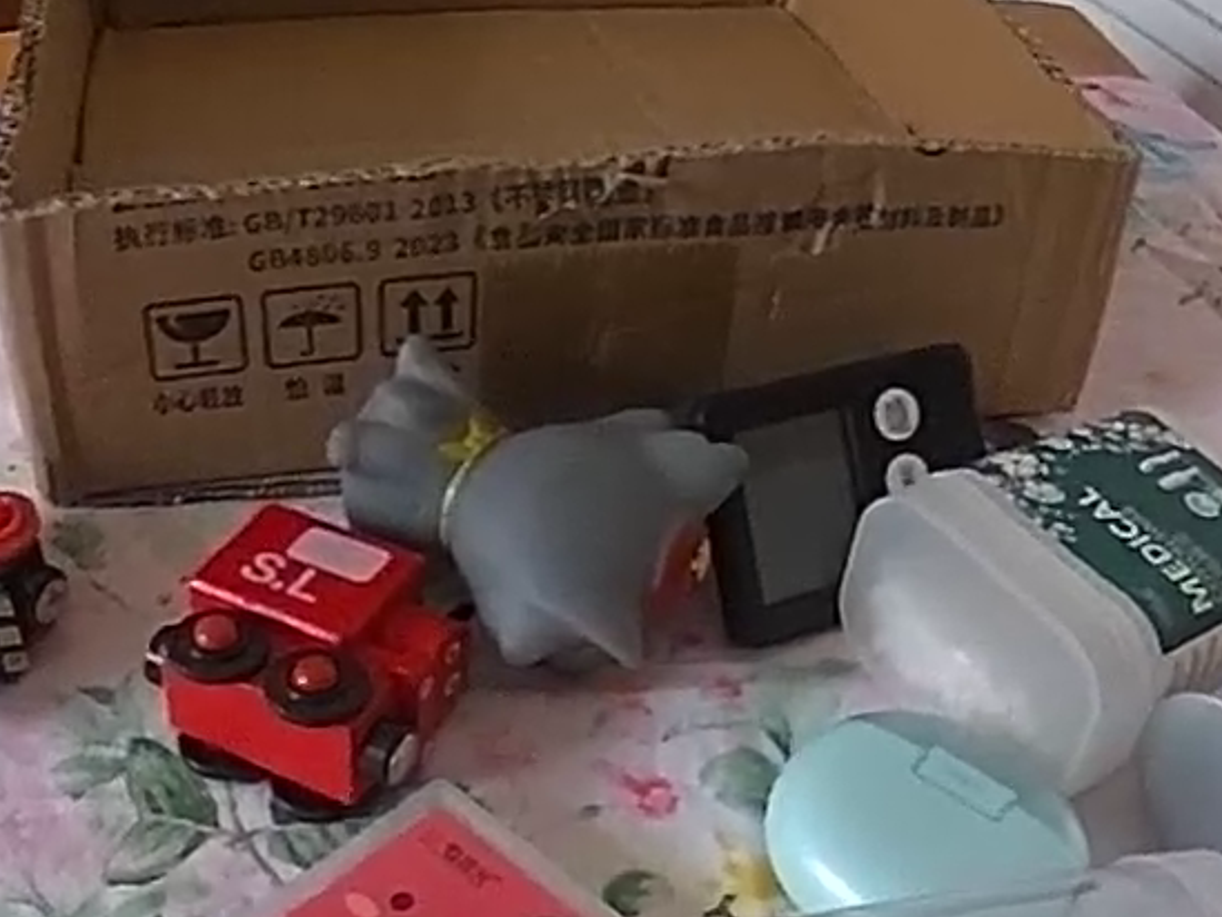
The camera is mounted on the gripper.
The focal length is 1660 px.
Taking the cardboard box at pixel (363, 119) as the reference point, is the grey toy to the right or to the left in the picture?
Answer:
Right.
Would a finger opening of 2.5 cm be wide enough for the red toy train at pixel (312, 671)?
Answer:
No.
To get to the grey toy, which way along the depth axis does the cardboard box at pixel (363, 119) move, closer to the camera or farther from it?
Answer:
Closer.
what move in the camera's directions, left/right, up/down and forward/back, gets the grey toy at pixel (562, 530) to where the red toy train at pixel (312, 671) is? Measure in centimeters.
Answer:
4.4 cm to the left / 2.6 cm down / 2.1 cm back.
